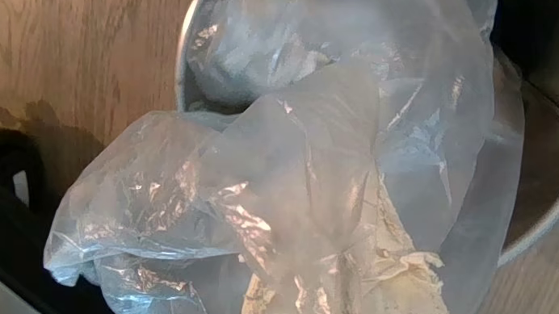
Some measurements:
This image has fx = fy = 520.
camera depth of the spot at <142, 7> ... 0.578 meters
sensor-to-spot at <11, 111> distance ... 0.654 meters
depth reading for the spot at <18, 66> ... 0.634 meters
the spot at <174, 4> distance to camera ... 0.569 meters
